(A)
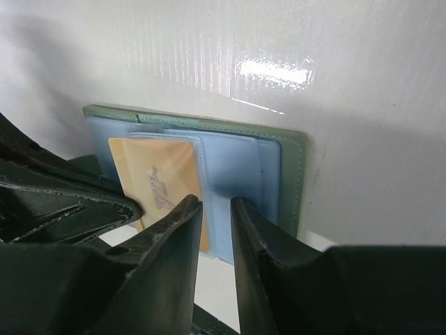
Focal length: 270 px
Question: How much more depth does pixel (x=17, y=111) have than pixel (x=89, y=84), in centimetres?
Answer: From the viewpoint, pixel (x=17, y=111) is farther than pixel (x=89, y=84) by approximately 7.7 cm.

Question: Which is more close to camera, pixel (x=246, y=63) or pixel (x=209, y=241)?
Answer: Comparing how far pixel (x=246, y=63) and pixel (x=209, y=241) are from the camera, the nearer is pixel (x=246, y=63).

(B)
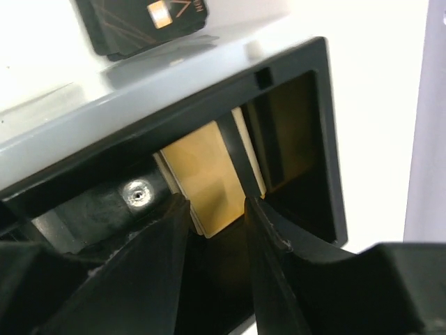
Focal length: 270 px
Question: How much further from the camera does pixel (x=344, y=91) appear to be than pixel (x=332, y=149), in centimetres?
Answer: Pixel (x=344, y=91) is farther from the camera than pixel (x=332, y=149) by 12.0 cm.

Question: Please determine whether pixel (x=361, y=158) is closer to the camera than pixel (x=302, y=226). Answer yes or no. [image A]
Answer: yes

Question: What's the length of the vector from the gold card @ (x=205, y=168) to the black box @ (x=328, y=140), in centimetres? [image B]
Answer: The gold card @ (x=205, y=168) and the black box @ (x=328, y=140) are 7.3 cm apart.

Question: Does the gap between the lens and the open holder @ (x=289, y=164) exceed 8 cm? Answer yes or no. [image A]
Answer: yes

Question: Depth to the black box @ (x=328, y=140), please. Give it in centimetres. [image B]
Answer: The picture puts the black box @ (x=328, y=140) at a depth of 12.4 cm.

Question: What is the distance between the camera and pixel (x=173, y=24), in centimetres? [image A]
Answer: In camera coordinates, pixel (x=173, y=24) has a depth of 12.3 cm.

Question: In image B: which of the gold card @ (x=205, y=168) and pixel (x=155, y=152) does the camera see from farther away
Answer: When the gold card @ (x=205, y=168) and pixel (x=155, y=152) are compared by camera distance, the farther is the gold card @ (x=205, y=168).

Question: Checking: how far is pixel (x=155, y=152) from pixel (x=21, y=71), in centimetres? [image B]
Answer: The 3D distance between pixel (x=155, y=152) and pixel (x=21, y=71) comes to 9.1 cm.

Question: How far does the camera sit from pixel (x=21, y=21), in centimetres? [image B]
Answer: From where the picture was taken, pixel (x=21, y=21) is about 11.6 cm away.

